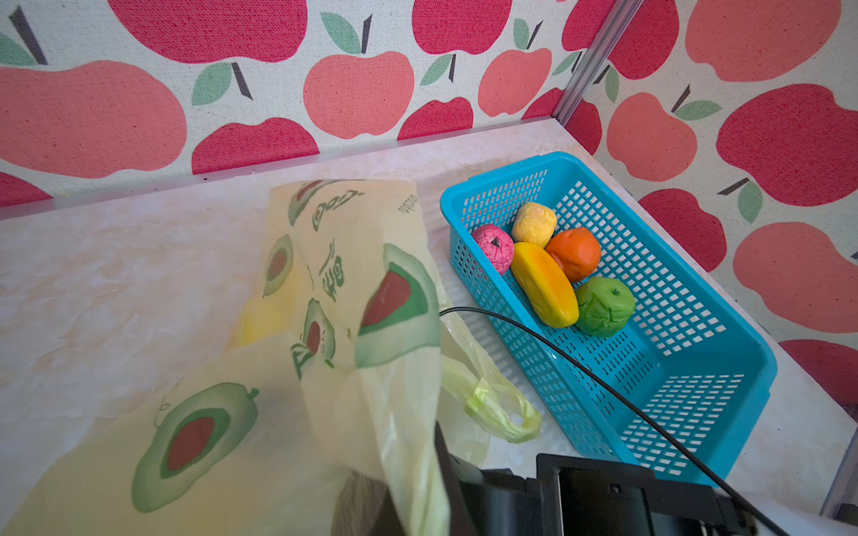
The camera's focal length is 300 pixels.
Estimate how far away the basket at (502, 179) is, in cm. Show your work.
Actual span ≈ 19.0 cm
Opposite edges: (570, 354), (656, 233)
Span in the image = √((656 − 570)² + (354 − 233)²) = 148 px
Distance = focal length × actual span / span in the image = 300 × 19.0 / 148 = 38.5 cm
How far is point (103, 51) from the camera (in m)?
0.31
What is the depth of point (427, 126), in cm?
60.2
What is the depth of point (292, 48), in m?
0.39
